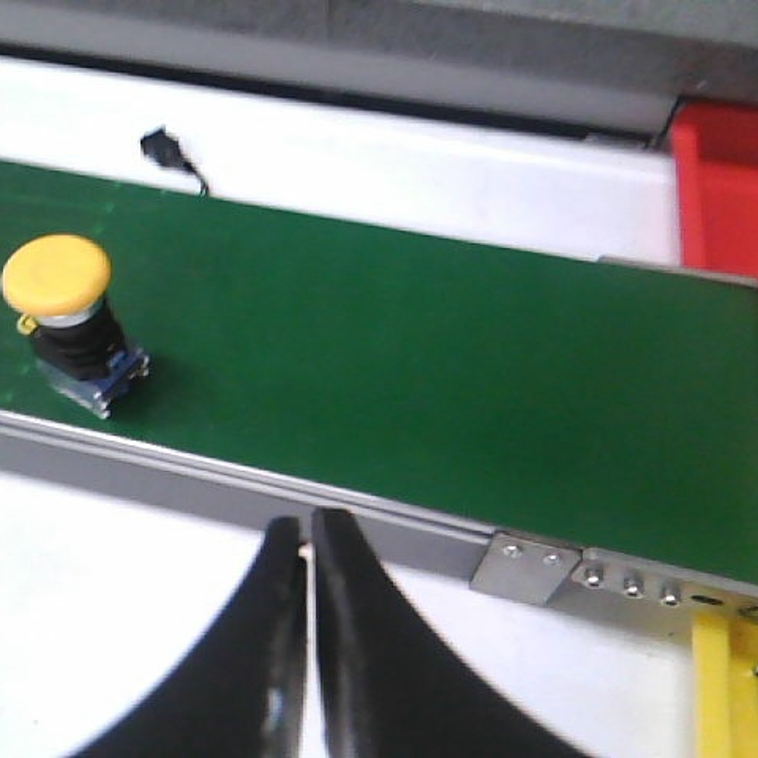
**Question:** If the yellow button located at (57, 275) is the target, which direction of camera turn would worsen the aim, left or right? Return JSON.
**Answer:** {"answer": "right"}

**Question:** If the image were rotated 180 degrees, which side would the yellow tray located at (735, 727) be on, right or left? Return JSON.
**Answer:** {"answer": "left"}

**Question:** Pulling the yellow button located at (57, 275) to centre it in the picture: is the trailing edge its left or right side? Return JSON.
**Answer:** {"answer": "left"}

